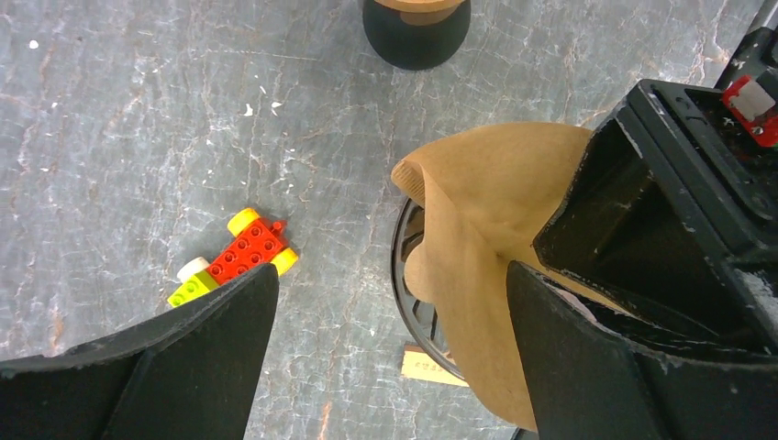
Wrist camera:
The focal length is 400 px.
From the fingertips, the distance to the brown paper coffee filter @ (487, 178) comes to five centimetres.
